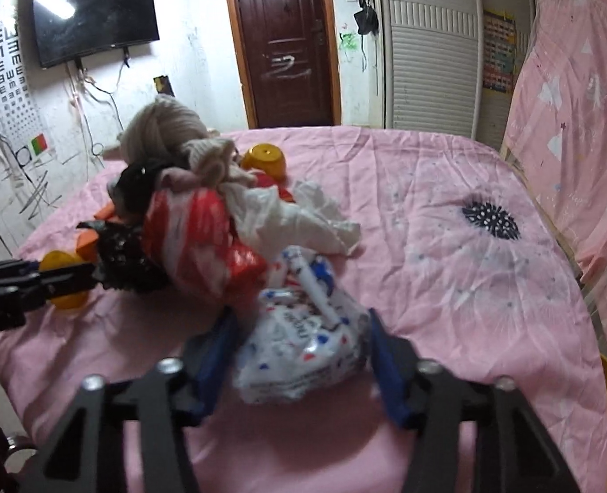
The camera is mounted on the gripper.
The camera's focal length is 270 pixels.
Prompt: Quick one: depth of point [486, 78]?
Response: Approximately 1.41 meters.

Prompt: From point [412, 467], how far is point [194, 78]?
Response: Approximately 2.53 meters.

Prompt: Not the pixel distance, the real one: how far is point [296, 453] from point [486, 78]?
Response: Approximately 2.35 meters.

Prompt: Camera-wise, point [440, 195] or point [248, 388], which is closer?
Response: Point [248, 388].

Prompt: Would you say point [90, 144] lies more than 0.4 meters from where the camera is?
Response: Yes.

